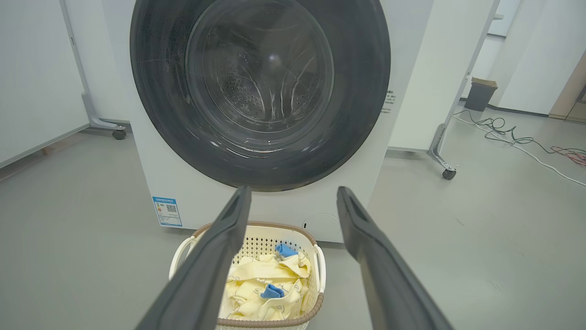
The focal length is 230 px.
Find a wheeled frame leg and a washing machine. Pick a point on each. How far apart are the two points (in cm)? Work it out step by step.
Wheeled frame leg: at (448, 174), depth ≈ 112.0 cm
Washing machine: at (265, 80), depth ≈ 49.3 cm
Gap in the image plane ≈ 88.6 cm
Depth gap = 112.0 − 49.3 = 62.7 cm
Distance = √(gap in the image plane² + depth gap²) = √(88.6² + 62.7²) = 108.5 cm
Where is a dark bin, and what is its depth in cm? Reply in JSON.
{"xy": [483, 90], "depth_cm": 263.0}
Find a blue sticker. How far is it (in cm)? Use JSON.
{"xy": [165, 204], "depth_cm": 62.1}
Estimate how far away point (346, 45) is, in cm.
39.7
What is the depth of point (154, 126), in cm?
50.6
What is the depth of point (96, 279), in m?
0.541
